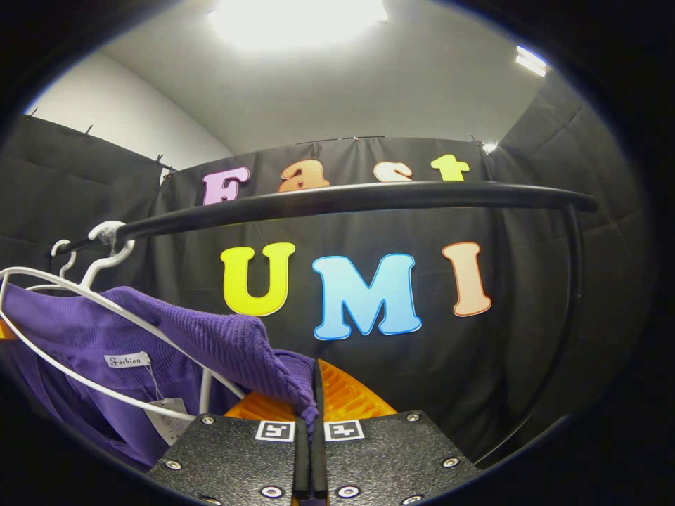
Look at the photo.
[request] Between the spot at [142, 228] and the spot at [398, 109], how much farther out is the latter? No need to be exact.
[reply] 1954 mm farther.
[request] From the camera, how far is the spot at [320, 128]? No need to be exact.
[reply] Depth: 2429 mm.
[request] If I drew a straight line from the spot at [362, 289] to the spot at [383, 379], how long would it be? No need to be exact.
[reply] 353 mm or so.
